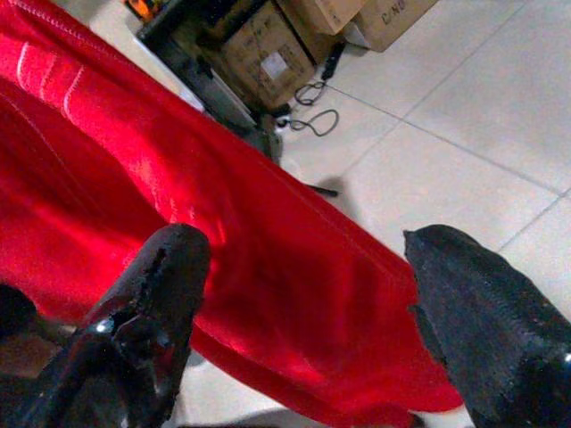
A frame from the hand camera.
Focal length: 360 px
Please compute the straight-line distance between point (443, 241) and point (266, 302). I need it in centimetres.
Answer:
6.5 centimeters.
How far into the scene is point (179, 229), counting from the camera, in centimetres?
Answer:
9.1 centimeters.
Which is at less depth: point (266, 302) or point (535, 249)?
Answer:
Point (266, 302).
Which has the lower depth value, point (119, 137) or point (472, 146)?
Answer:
Point (119, 137).
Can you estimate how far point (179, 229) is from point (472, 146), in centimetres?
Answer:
100.8 centimeters.
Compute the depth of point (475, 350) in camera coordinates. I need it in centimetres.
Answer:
6.9 centimeters.
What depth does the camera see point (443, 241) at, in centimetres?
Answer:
8.9 centimeters.
